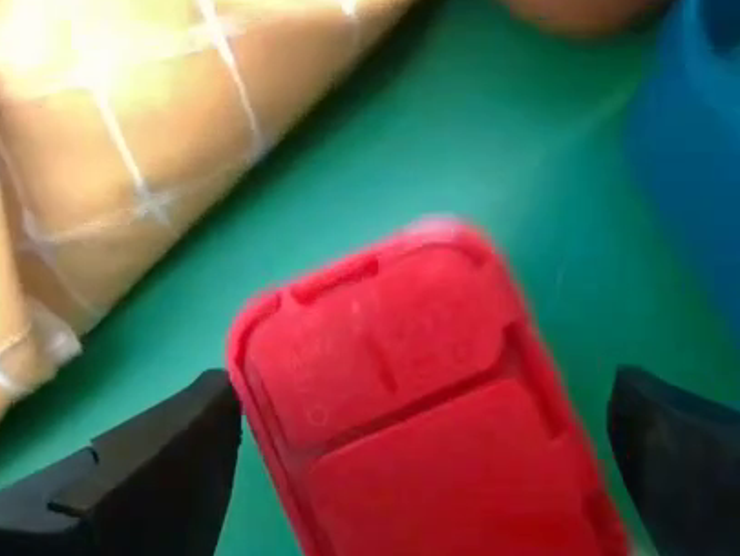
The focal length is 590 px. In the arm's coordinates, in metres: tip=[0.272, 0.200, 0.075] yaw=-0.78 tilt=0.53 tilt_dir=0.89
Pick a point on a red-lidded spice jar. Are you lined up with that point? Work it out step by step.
Red-lidded spice jar: at (417, 447)
Going straight down, the gripper lands at: (424, 401)
Offset right in the picture ~ -0.002 m
Offset up in the picture ~ -0.006 m
Picture right, in the arm's axes = (cos(yaw), sin(yaw)) = (cos(-0.78), sin(-0.78)) = (0.711, -0.703)
Picture up, in the arm's axes = (-sin(yaw), cos(yaw)) = (0.703, 0.711)
Move = offset right * picture right + offset up * picture up = -0.002 * (0.711, -0.703) + (-0.006) * (0.703, 0.711) = (-0.006, -0.003) m
Target = tip + move = (0.272, 0.200) + (-0.006, -0.003) = (0.266, 0.197) m
Distance to move = sqrt((-0.006)**2 + (-0.003)**2) = 0.007 m
Lined up (within 0.02 m)? 0.007 < 0.02, so yes
